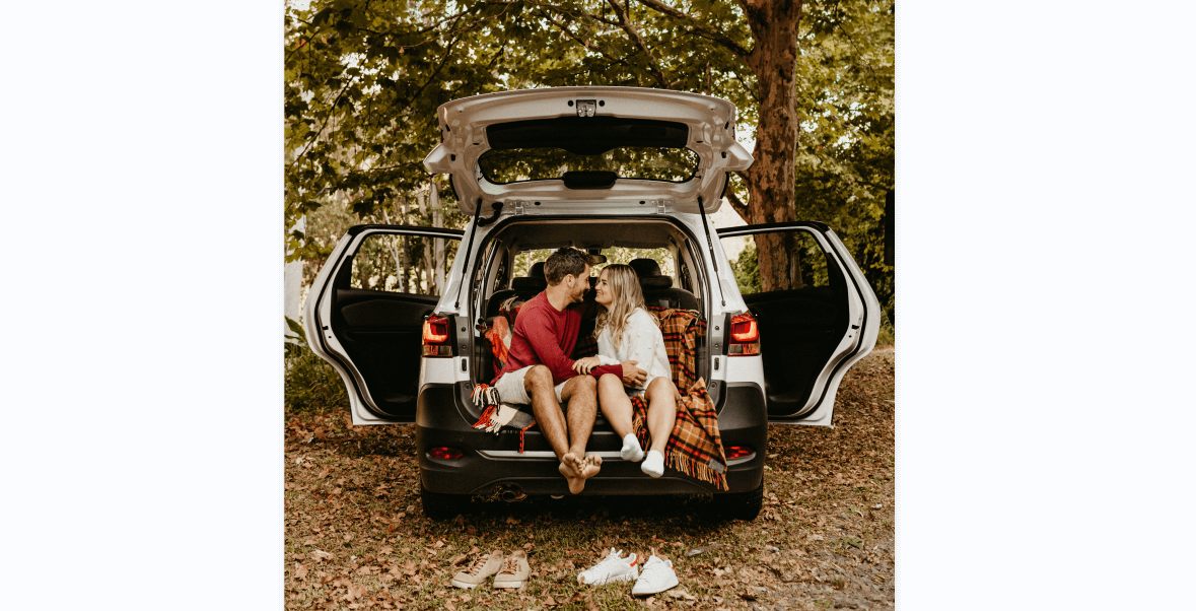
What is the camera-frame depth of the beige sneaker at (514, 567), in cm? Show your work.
Opposite edges: (521, 550), (497, 588)
True size across the view: about 20.1 cm
Size in the image = sqrt((521 - 497)^2 + (588 - 550)^2) = 45 px
Focal length: about 710 px
Distance from the camera = focal length * true size / size in the image = 710 * 20.1 / 45 = 317.1 cm
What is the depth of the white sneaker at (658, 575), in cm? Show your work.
Opposite edges: (635, 583), (678, 583)
True size across the view: about 18.8 cm
Size in the image = 678 - 635 = 43 px
Distance from the camera = focal length * true size / size in the image = 710 * 18.8 / 43 = 310.4 cm
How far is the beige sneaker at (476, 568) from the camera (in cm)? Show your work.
Opposite edges: (453, 586), (503, 552)
True size across the view: about 26.8 cm
Size in the image = sqrt((503 - 453)^2 + (586 - 552)^2) = 60 px
Distance from the camera = focal length * true size / size in the image = 710 * 26.8 / 60 = 317.1 cm
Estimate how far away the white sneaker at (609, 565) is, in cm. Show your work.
Opposite edges: (577, 576), (638, 566)
True size across the view: about 27.6 cm
Size in the image = sqrt((638 - 577)^2 + (576 - 566)^2) = 62 px
Distance from the camera = focal length * true size / size in the image = 710 * 27.6 / 62 = 316.1 cm
